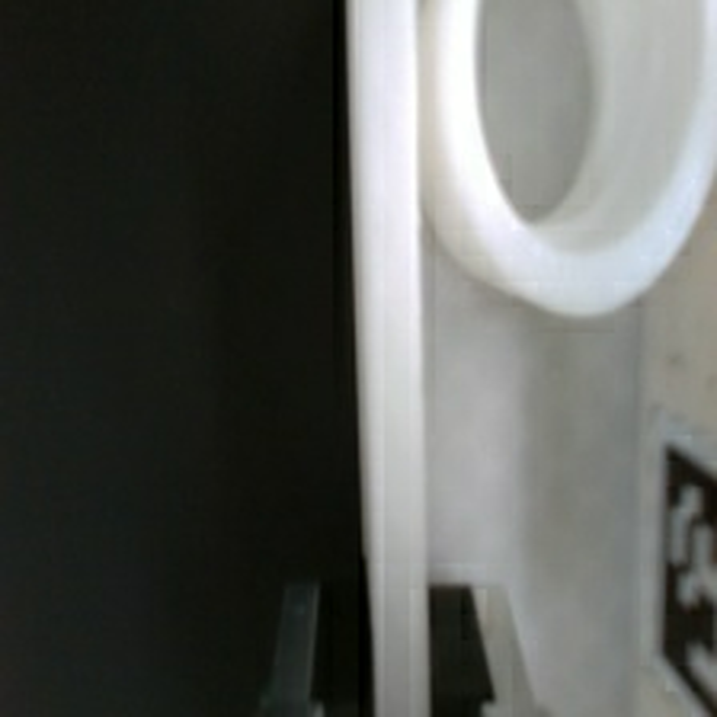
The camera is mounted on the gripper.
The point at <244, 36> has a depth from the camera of 111 mm.
